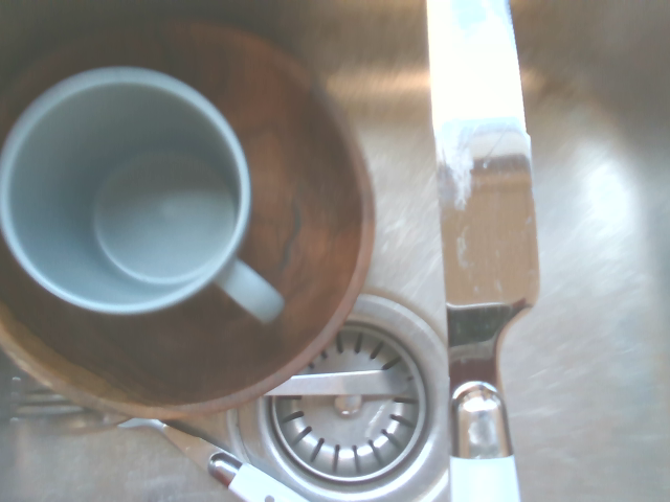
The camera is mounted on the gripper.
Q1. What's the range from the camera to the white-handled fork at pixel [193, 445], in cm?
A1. 31.6 cm

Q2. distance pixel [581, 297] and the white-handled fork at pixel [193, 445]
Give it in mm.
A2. 212 mm

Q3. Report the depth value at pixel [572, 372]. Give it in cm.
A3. 32.5 cm

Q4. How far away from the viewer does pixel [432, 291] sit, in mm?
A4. 328 mm

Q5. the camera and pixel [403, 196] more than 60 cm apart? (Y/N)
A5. N

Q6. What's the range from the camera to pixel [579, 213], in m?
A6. 0.339 m

